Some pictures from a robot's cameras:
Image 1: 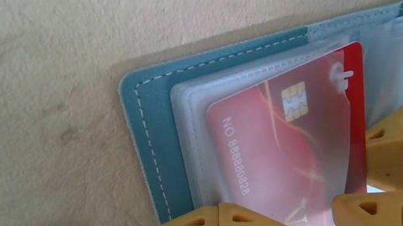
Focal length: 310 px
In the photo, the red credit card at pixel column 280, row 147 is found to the right of the gripper.
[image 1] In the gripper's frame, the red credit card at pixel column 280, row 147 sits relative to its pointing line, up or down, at 20 millimeters up.
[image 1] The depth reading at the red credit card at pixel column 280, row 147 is 93 millimeters.
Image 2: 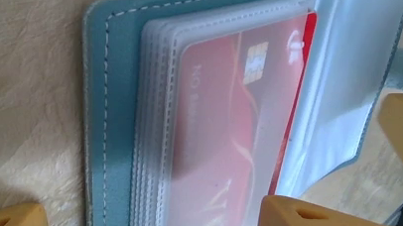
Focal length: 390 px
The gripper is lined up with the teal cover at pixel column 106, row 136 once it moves 10 millimeters to the left and 19 millimeters up.
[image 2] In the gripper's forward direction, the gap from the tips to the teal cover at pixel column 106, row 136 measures 5 millimeters.
